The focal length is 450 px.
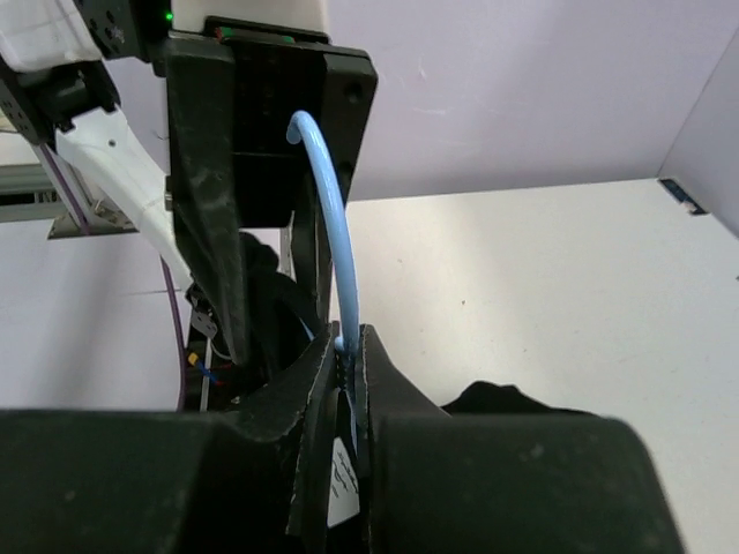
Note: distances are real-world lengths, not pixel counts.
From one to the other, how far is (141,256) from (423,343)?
451 mm

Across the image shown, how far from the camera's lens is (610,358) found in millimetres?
577

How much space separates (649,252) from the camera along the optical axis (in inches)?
28.06

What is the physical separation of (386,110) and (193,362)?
472 mm

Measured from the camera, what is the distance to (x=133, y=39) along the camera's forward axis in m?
0.252

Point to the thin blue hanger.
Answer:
[334, 232]

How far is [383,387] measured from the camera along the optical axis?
93mm

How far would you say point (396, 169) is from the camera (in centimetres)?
79.7

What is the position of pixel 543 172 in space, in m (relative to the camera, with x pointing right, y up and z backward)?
(0.326, 0.209, -0.846)

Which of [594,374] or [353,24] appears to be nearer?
[594,374]

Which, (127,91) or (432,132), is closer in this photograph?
(127,91)

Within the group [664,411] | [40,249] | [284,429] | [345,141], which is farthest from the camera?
[40,249]

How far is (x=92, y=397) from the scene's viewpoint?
0.533m

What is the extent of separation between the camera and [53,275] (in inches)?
26.21

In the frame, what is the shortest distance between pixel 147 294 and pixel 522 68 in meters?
0.657

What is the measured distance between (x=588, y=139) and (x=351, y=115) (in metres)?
0.760

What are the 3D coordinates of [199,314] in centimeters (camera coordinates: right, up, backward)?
(-18.5, -3.3, -49.0)

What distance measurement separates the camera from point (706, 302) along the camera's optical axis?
0.642m
